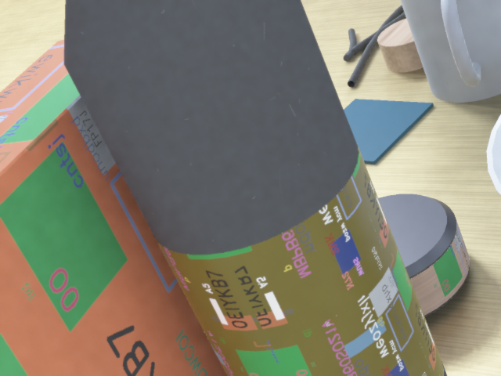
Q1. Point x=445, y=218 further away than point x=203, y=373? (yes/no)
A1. yes

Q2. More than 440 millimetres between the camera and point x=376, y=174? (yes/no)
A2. yes

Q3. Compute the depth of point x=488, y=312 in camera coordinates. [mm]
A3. 532 millimetres

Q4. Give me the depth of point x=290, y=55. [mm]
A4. 353 millimetres

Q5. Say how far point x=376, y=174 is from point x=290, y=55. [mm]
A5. 348 millimetres

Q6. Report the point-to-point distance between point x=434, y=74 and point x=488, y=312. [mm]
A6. 248 millimetres

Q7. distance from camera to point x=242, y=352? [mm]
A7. 403 millimetres

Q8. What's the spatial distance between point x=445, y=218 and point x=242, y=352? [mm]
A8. 192 millimetres

